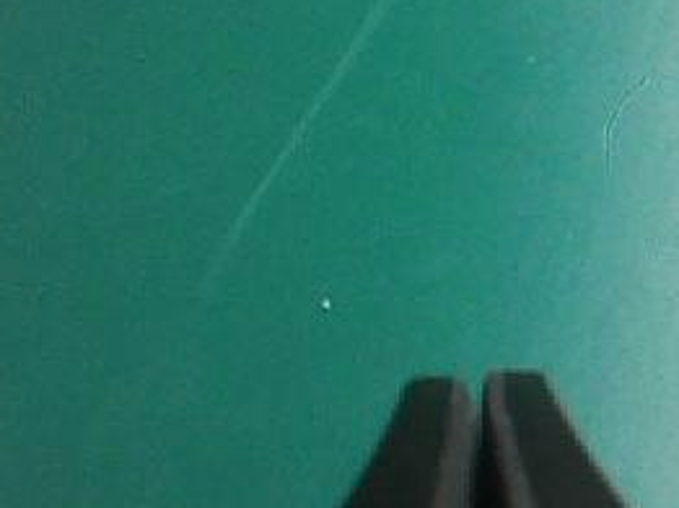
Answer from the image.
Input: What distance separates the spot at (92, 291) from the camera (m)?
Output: 0.295 meters
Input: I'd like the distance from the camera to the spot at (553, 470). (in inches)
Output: 3.8 inches
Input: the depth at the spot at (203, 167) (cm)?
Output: 30.6 centimeters
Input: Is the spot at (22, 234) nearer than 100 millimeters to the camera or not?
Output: No
